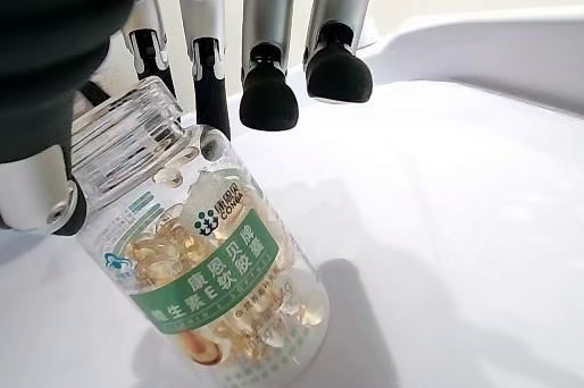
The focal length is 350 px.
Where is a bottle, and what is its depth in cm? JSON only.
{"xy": [214, 294], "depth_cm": 8.2}
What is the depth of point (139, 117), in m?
0.084
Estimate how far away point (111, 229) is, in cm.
7.9
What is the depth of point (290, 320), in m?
0.094
